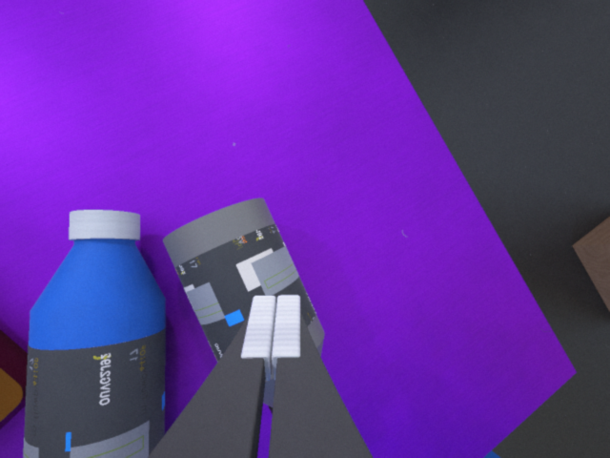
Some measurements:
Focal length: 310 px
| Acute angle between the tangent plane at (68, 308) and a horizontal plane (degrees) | 27 |
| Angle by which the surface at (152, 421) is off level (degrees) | 69 |
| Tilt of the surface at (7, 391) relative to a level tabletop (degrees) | 0 |
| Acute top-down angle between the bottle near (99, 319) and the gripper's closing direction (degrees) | 89 |
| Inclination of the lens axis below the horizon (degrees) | 78 |
